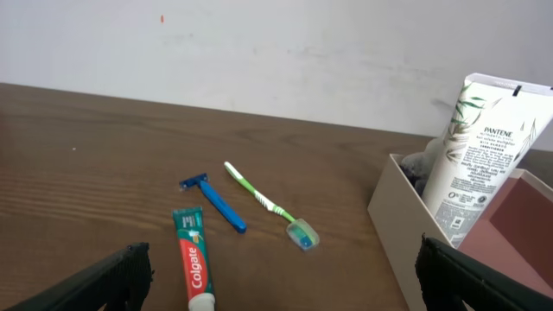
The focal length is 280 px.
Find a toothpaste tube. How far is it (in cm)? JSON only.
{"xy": [187, 217], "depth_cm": 31.9}
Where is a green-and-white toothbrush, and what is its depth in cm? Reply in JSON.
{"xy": [302, 233], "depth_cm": 31.8}
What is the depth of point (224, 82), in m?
0.58
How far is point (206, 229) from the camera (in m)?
0.32
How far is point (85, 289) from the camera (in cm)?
6.6
